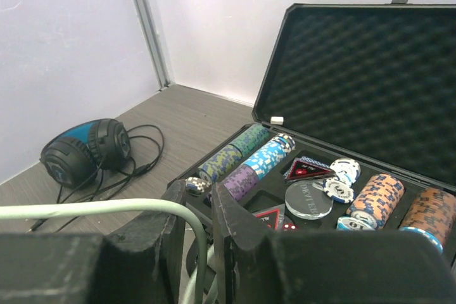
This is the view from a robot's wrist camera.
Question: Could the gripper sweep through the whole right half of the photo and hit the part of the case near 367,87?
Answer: Yes

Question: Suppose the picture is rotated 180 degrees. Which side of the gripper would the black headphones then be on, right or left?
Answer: Right

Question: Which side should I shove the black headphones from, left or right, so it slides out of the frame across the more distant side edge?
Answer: Left

